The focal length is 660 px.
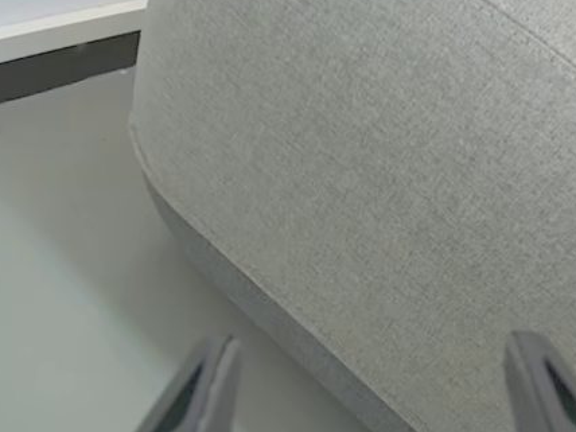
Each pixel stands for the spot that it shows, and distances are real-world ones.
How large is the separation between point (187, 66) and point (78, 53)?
0.313 m

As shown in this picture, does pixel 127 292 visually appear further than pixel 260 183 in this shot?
Yes

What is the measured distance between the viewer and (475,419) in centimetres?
34.4

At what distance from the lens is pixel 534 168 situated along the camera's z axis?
287 millimetres

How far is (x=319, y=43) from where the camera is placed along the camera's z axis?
0.335 m

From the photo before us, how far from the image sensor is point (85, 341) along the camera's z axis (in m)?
0.494

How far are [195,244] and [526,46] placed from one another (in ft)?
0.868

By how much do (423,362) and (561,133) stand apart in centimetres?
14.5

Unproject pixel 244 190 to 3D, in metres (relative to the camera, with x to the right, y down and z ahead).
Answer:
(-0.025, -0.014, 0.399)

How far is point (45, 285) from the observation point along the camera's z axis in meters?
0.518

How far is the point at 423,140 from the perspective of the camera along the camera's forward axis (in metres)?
0.313

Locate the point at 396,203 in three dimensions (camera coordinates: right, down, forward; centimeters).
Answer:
(5.5, -0.6, 33.0)

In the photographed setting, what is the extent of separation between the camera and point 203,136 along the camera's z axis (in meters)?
0.407

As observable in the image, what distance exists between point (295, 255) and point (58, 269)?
232 millimetres

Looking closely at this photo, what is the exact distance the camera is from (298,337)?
0.432m

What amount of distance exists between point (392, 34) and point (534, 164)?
91 millimetres

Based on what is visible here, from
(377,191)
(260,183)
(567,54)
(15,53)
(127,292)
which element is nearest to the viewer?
(567,54)

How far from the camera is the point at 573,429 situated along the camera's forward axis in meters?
0.077

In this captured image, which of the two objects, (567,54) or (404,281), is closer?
(567,54)

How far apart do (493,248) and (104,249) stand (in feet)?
1.165

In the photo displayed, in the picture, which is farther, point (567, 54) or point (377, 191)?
point (377, 191)

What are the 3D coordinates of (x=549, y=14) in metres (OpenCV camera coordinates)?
(0.119, -0.091, 0.298)

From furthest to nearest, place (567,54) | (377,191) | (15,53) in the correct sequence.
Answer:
(15,53) > (377,191) > (567,54)
